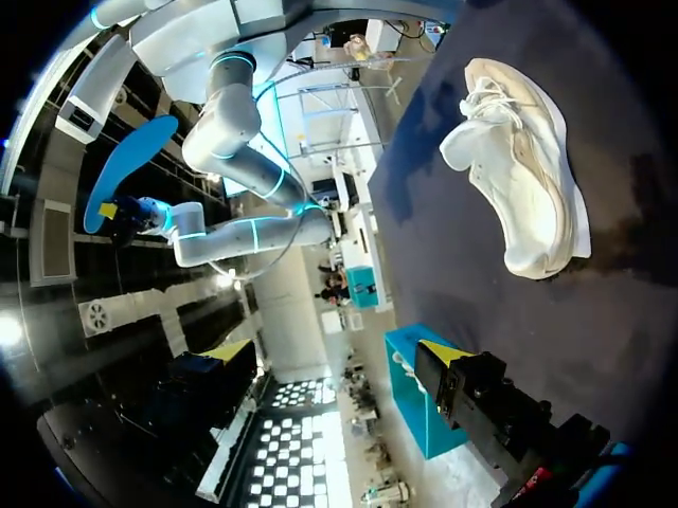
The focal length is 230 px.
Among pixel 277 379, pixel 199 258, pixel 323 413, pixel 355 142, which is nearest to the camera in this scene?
pixel 199 258

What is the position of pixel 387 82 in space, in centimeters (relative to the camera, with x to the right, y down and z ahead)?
(54.3, -192.3, 182.2)

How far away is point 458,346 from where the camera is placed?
0.482 m

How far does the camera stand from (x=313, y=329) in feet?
21.843

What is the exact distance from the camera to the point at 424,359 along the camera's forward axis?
0.293 ft

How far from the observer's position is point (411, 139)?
1.675 ft

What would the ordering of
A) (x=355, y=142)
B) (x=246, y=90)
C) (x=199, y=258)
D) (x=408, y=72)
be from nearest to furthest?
(x=246, y=90), (x=199, y=258), (x=408, y=72), (x=355, y=142)

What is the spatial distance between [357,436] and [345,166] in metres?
7.043

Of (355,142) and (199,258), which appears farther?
(355,142)

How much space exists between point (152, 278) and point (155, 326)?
958 millimetres

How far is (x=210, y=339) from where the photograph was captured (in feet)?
16.356

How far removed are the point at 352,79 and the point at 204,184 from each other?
4901mm

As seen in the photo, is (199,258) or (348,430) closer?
(199,258)

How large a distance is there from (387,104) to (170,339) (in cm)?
553.3

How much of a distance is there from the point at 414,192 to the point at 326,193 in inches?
140.83

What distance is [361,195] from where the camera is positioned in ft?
12.607

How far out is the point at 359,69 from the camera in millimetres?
2395

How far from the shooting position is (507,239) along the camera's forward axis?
7.62 inches

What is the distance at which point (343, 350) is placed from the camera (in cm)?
662.3

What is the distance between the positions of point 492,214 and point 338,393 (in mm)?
7255

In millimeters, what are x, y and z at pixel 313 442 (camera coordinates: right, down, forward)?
(-715, 5469, 4983)

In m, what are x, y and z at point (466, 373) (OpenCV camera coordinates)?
(0.044, 0.039, 0.060)

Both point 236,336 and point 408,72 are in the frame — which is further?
point 236,336
